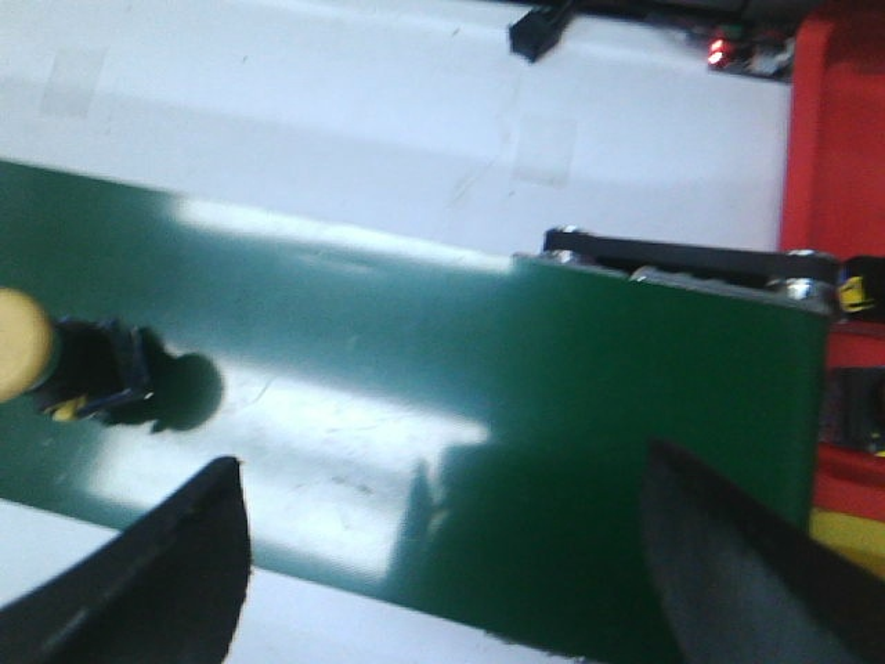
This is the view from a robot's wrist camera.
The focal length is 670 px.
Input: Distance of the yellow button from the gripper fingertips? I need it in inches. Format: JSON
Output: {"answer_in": 7.0}
